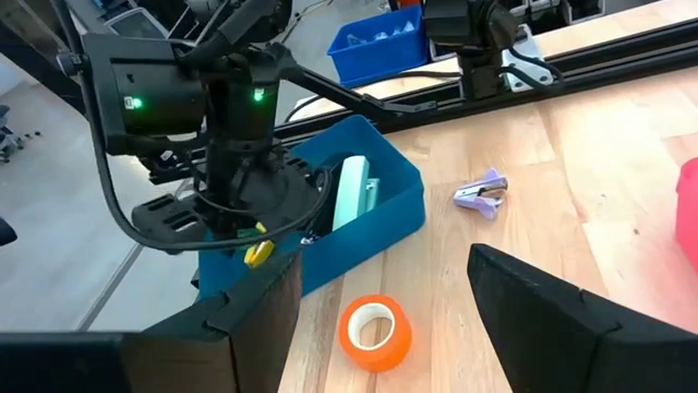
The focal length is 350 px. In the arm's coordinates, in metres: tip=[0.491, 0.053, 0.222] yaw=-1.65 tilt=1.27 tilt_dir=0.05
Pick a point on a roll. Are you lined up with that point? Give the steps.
Roll: at (376, 358)
Where the gripper would land if lowered vertically: below the picture
Gap right in the picture ≈ -0.064 m
Gap up in the picture ≈ 0.068 m
Picture right, in the arm's axes = (cos(yaw), sin(yaw)) = (cos(-1.65), sin(-1.65)) = (-0.079, -0.997)
Picture up, in the arm's axes = (-sin(yaw), cos(yaw)) = (0.997, -0.079)
Move = gap right · picture right + gap up · picture up = -0.064 · (-0.079, -0.997) + 0.068 · (0.997, -0.079) = (0.073, 0.058) m
Goal = tip + move = (0.491, 0.053) + (0.073, 0.058) = (0.564, 0.111) m
Distance to move = √(0.073² + 0.058²) = 0.093 m
Lined up (within 0.02 m)? 0.093 ≥ 0.02, so no
